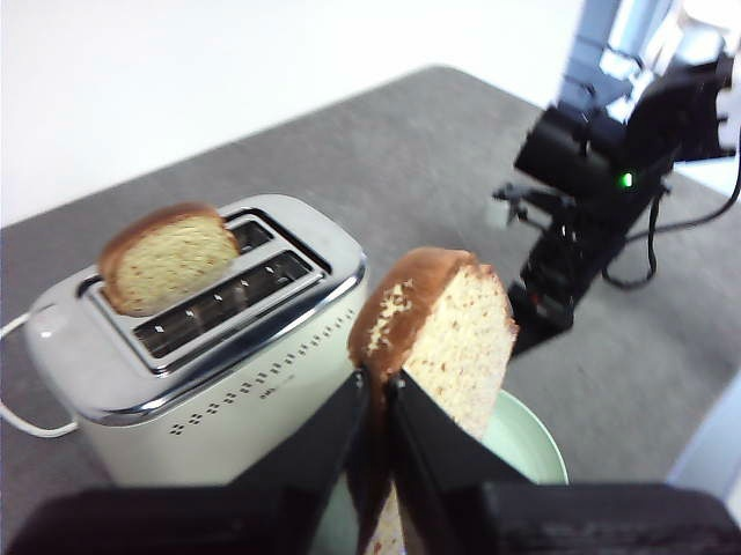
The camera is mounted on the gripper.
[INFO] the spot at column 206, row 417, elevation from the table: 139 mm
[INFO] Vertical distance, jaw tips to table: 376 mm
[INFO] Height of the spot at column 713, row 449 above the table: 0 mm
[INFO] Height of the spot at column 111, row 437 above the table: 156 mm
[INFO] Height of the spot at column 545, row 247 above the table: 167 mm
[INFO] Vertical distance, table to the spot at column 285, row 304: 180 mm
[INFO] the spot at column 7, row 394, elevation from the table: 0 mm
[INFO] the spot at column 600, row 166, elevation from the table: 262 mm
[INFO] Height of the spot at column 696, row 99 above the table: 328 mm
